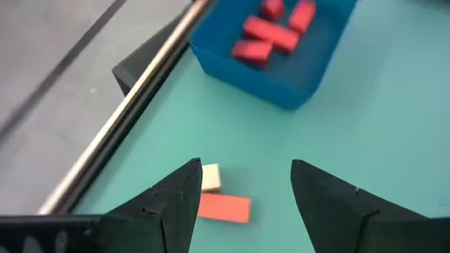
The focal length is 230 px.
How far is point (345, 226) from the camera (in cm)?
6.6
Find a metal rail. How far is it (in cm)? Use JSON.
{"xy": [126, 120], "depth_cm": 33.4}
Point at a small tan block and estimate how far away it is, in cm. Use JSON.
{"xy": [209, 178], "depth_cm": 28.3}
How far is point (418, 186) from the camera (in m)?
0.305
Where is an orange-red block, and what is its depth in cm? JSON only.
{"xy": [224, 209], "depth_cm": 28.3}
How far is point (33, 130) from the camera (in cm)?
127.3
